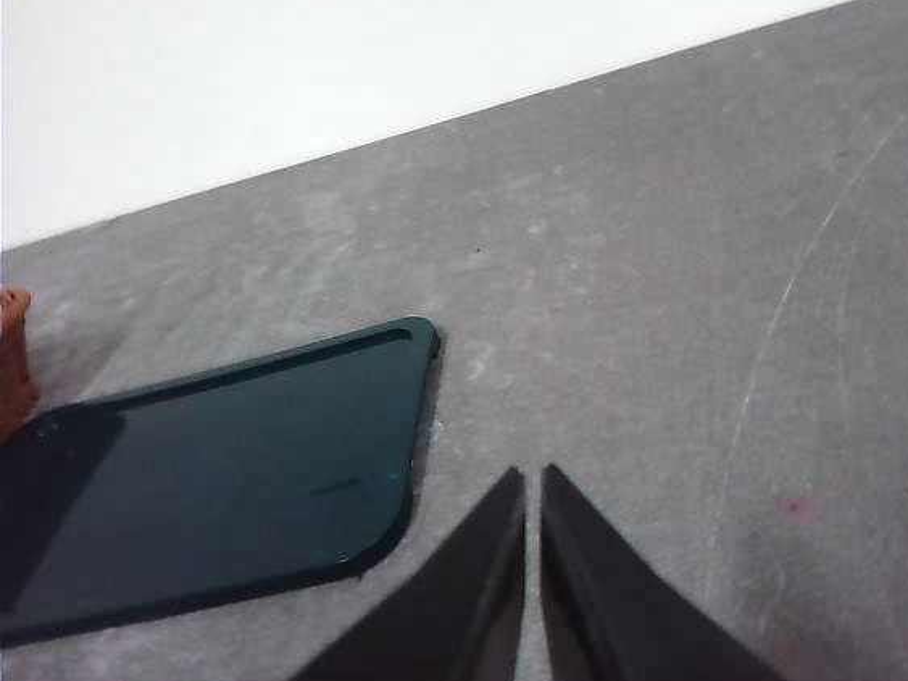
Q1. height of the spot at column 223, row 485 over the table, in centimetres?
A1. around 0.0 centimetres

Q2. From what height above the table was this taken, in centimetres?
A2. around 20.7 centimetres

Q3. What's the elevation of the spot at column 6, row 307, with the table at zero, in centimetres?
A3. around 6.2 centimetres

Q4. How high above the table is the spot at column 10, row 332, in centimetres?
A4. around 5.3 centimetres

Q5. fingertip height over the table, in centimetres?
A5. around 11.7 centimetres

